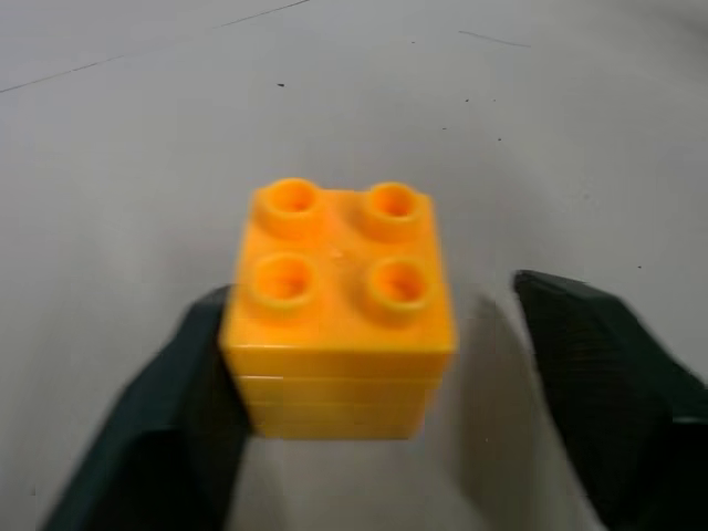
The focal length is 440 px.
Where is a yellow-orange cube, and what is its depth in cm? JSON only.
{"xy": [337, 337], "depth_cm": 6.3}
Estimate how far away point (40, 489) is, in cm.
7.6
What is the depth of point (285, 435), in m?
0.084
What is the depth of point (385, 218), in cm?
7.3
